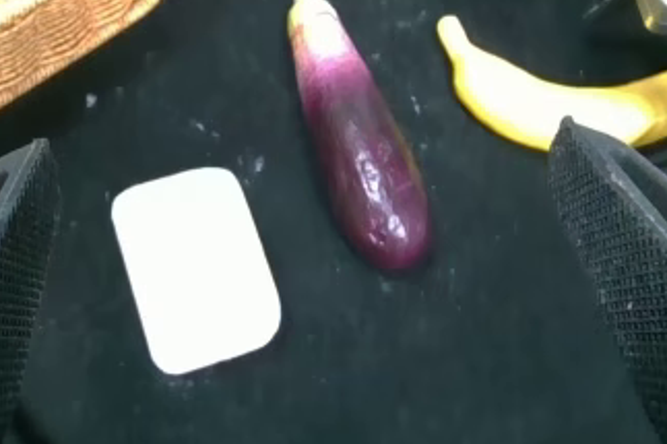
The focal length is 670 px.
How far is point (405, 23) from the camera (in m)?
0.40
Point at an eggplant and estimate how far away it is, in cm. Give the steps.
Position in the image: (370, 168)
Opposite edges: (313, 138), (389, 112)
Size in pixels = √((389 − 313)² + (138 − 112)²) = 80 px
Real size ≈ 3.9 cm
Depth = focal length × real size / size in pixels = 670 × 3.9 / 80 = 32.7 cm
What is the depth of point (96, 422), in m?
0.28
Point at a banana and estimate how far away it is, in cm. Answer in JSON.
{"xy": [641, 112], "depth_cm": 36.7}
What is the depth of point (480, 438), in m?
0.31
